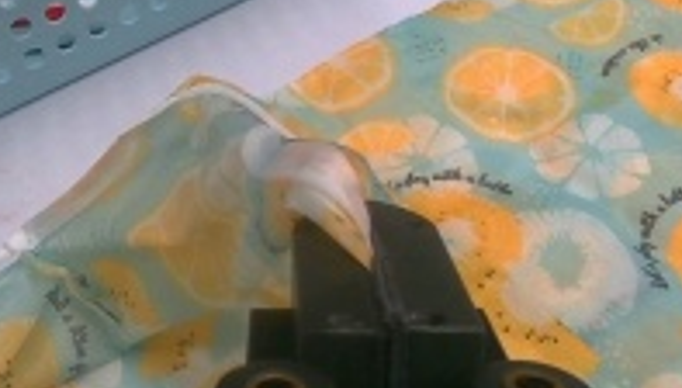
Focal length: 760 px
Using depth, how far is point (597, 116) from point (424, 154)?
6.8 cm
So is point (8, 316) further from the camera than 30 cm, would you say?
no
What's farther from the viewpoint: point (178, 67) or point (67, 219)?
point (178, 67)
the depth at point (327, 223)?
11.3 cm
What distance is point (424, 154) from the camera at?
29.1 cm
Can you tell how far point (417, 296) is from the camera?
8.7 cm
